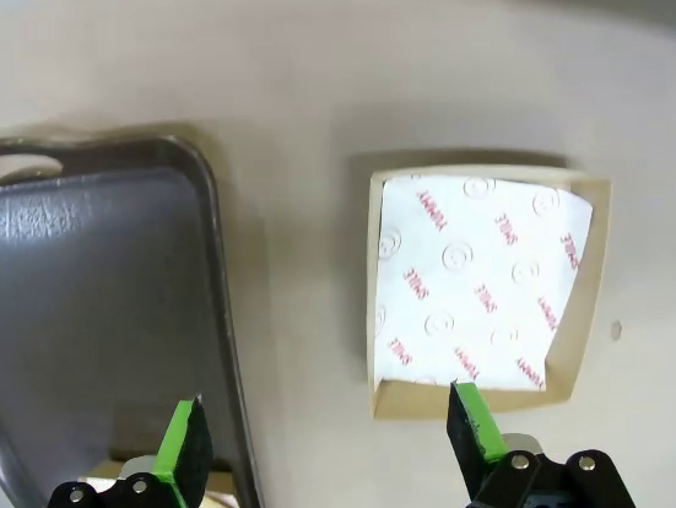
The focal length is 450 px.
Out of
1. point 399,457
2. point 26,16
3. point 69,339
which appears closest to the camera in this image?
point 26,16

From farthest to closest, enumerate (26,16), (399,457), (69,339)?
(399,457), (69,339), (26,16)

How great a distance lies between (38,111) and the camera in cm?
22.2

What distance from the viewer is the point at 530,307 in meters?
0.256

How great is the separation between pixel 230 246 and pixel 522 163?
0.171m

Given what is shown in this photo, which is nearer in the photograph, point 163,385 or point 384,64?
point 384,64

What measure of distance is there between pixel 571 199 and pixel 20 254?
1.153ft

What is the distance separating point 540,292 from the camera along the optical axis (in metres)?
0.252

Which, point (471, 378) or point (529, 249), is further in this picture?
point (471, 378)

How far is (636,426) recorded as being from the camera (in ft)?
0.959

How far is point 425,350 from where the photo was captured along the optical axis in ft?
0.869

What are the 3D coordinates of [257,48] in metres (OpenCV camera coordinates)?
(-0.042, -0.108, 0.214)

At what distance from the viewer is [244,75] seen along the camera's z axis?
0.218 m

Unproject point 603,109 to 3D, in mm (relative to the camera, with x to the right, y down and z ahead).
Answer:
(155, -84, 218)

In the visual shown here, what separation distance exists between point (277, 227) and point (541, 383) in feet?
0.660

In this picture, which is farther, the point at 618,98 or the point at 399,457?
the point at 399,457

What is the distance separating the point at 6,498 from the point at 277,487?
349mm

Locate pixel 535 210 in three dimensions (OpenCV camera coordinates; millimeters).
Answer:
(113, -25, 235)

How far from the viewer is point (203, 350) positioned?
264 mm

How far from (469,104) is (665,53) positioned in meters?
0.145

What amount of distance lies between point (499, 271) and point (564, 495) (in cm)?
17.6

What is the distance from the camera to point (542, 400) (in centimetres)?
25.6

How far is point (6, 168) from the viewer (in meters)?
0.229
